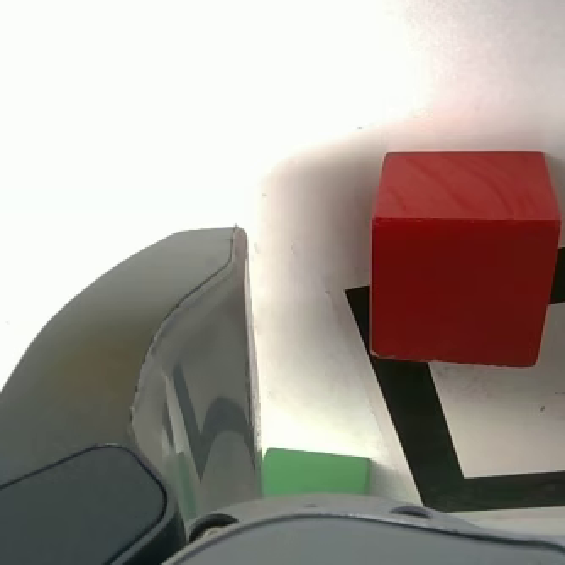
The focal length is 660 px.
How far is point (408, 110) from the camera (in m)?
0.172
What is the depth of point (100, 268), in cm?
22.8
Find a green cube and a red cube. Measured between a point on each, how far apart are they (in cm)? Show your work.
Green cube: pixel (290, 471), depth: about 24.6 cm
Red cube: pixel (464, 222), depth: about 14.5 cm
Gap in the image plane: about 8.7 cm
Depth gap = 24.6 - 14.5 = 10.1 cm
Total distance = sqrt(gap in the image plane^2 + depth gap^2) = sqrt(8.7^2 + 10.1^2) = 13.3 cm
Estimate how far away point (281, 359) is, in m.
0.230
